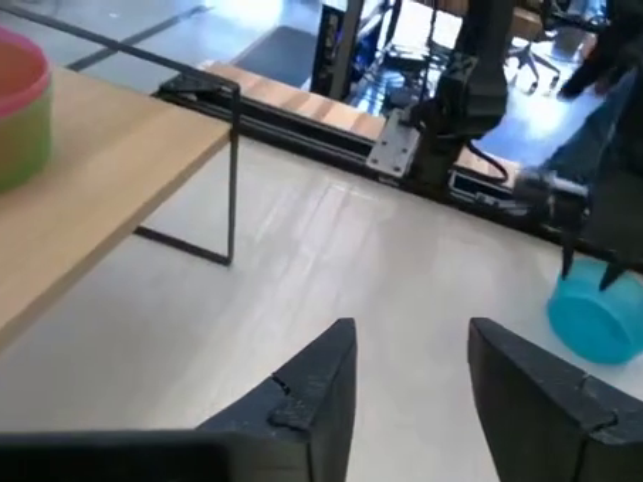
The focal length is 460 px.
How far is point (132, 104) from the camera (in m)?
0.338
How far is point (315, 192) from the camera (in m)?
0.579
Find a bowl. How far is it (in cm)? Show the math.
Position in the image: (609, 323)
Opposite edges: (566, 276), (642, 352)
Size in the image = sqrt((642 - 566)**2 + (352 - 276)**2) = 107 px
Physical size ~ 10.4 cm
Distance = focal length * physical size / size in the image = 460 * 10.4 / 107 = 44.7 cm
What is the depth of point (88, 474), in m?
0.036
